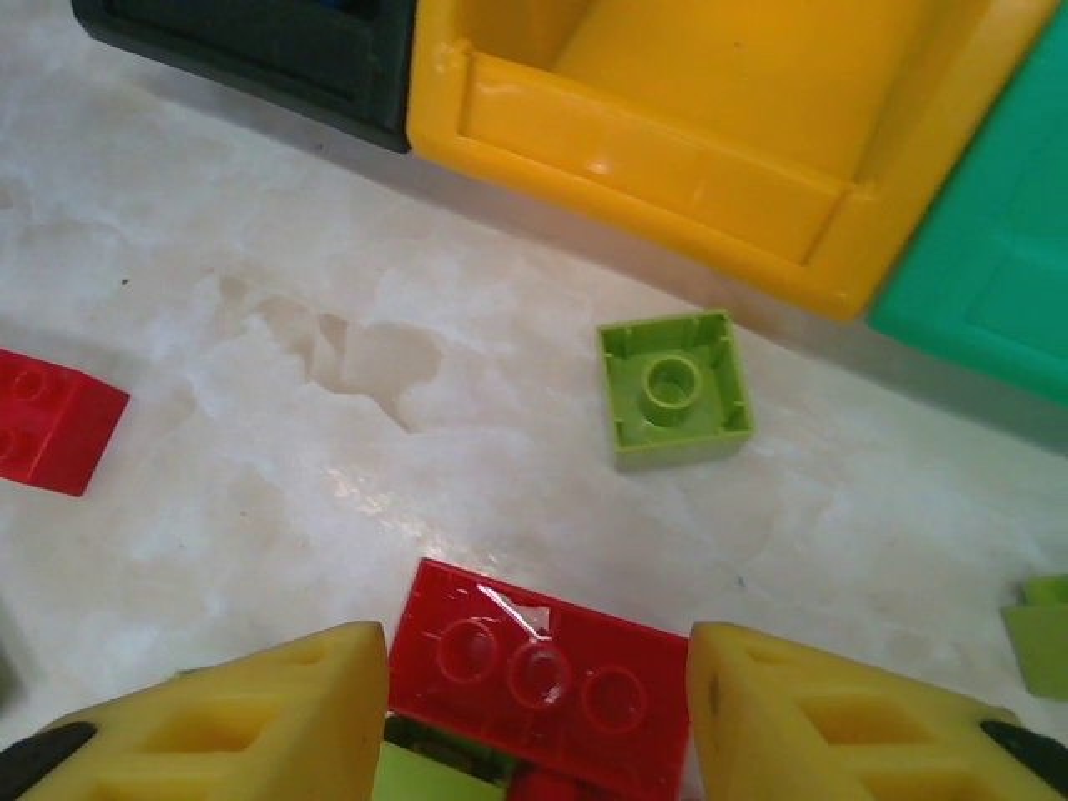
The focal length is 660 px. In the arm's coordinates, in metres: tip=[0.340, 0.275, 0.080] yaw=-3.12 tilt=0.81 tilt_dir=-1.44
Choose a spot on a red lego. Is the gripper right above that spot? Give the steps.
Red lego: pixel (569, 688)
Where the gripper would land: (562, 653)
Offset right in the image ≈ 0.002 m
Offset up in the image ≈ -0.006 m
Image right, in the arm's axes = (cos(yaw), sin(yaw)) = (cos(-3.12), sin(-3.12)) = (-1.000, -0.022)
Image up, in the arm's axes = (-sin(yaw), cos(yaw)) = (0.022, -1.000)
Move = offset right × image right + offset up × image up = 0.002 × (-1.000, -0.022) + (-0.006) × (0.022, -1.000) = (-0.002, 0.006) m
New position = tip + move = (0.340, 0.275) + (-0.002, 0.006) = (0.338, 0.281) m
Distance to move = √((-0.002)² + 0.006²) = 0.006 m
Lined up (within 0.02 m)? 0.006 < 0.02, so yes
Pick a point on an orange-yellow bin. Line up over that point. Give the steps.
Orange-yellow bin: pixel (646, 124)
Where the gripper would land: (562, 653)
Offset right in the image ≈ 0.024 m
Offset up in the image ≈ 0.111 m
Image right, in the arm's axes = (cos(yaw), sin(yaw)) = (cos(-3.12), sin(-3.12)) = (-1.000, -0.022)
Image up, in the arm's axes = (-sin(yaw), cos(yaw)) = (0.022, -1.000)
Move = offset right × image right + offset up × image up = 0.024 × (-1.000, -0.022) + 0.111 × (0.022, -1.000) = (-0.022, -0.112) m
New position = tip + move = (0.340, 0.275) + (-0.022, -0.112) = (0.318, 0.163) m
Distance to move = √((-0.022)² + (-0.112)²) = 0.114 m
Already lined up (within 0.02 m)? 0.114 ≥ 0.02, so no
